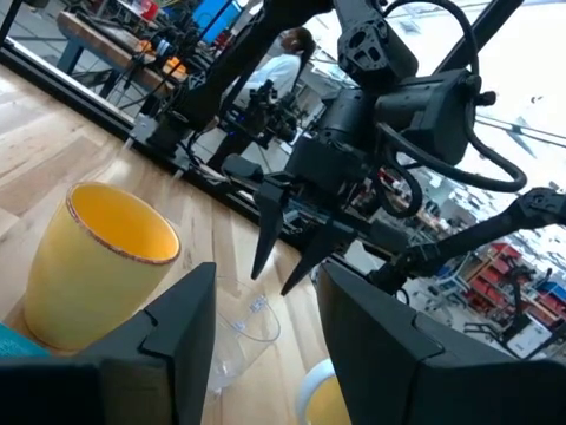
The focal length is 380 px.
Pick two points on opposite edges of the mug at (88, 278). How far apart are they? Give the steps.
Actual size ≈ 12.6 cm
Opposite edges: (48, 345), (138, 198)
Size in pixels = sqrt((138 - 48)^2 + (345 - 198)^2) = 172 px
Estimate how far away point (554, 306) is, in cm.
369.2
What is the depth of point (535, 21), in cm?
349.8
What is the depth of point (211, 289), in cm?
8.8
